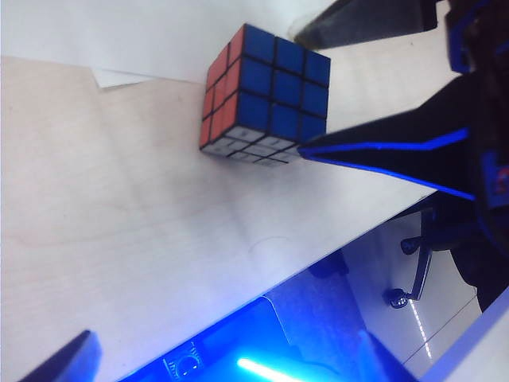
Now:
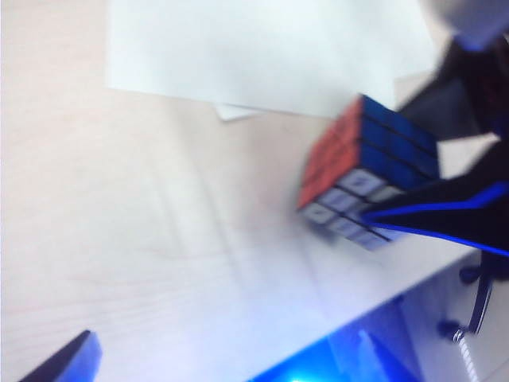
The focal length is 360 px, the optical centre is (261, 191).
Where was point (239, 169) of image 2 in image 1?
[124, 142]
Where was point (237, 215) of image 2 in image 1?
[123, 193]
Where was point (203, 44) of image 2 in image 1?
[74, 2]
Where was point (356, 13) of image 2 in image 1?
out of view
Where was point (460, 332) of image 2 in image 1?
[404, 296]
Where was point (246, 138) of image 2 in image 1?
[132, 107]
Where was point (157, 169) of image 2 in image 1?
[18, 145]
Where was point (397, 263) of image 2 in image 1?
[308, 234]
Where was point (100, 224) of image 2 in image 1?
out of view
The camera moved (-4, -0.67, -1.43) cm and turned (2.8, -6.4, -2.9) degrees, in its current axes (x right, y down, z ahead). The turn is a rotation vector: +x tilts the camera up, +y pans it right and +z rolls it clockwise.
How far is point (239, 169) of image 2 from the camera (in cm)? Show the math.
In image 1: (124, 142)
Lens distortion: small
With the camera's turn undone = (124, 142) rotated by (-2.8, 6.4, 2.9) degrees = (171, 156)
Disparity in x = 171 - 239 = -68 px
Pixels from centre = 171 - 261 = -90 px
Depth = (focal length * move right - pixels from centre * move ahead) / disparity = (360 * (-4) - (-90) * (-1.43)) / (-68) = (-1440 - 128.7) / (-68) = -1568.7 / (-68) = 23.1 cm
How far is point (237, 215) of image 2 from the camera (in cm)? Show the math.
In image 1: (123, 193)
Lens distortion: small
With the camera's turn undone = (123, 193) rotated by (-2.8, 6.4, 2.9) degrees = (167, 204)
Disparity in x = 167 - 237 = -70 px
Pixels from centre = 167 - 261 = -94 px
Depth = (focal length * move right - pixels from centre * move ahead) / disparity = (360 * (-4) - (-94) * (-1.43)) / (-70) = (-1440 - 134.42) / (-70) = -1574.42 / (-70) = 22.5 cm
